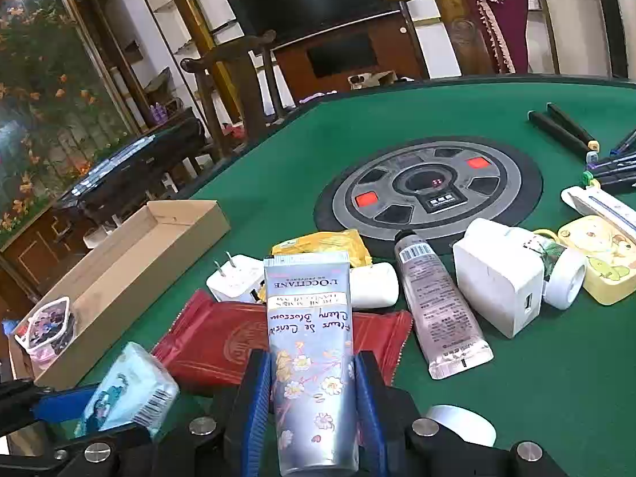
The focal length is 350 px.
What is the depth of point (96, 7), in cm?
228.4
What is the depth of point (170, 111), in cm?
314.8
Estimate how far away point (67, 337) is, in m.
0.324
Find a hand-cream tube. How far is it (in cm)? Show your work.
Pixel: (311, 360)
Endpoints: (276, 370), (353, 367)
Size in pixels = √((353 - 276)² + (370 - 367)²) = 77 px
True size ≈ 2.6 cm
Distance = focal length × true size / size in pixels = 350 × 2.6 / 77 = 11.8 cm
